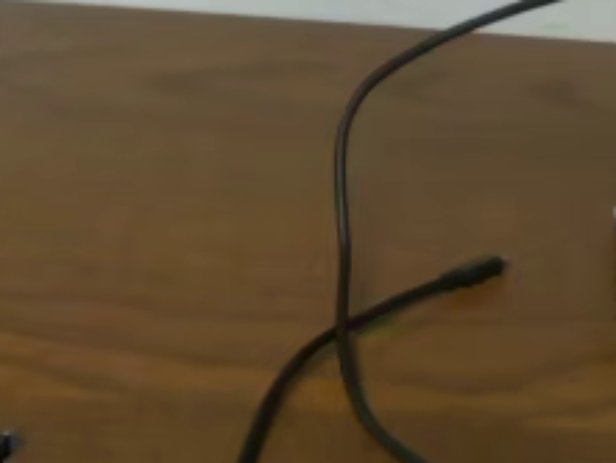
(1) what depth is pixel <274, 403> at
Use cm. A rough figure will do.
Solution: 33
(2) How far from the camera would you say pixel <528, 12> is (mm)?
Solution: 595
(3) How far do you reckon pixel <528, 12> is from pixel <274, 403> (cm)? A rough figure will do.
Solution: 37
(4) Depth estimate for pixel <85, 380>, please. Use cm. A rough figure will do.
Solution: 35
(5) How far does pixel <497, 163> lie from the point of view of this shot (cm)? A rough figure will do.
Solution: 47
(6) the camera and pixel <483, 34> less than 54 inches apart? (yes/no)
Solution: Yes.
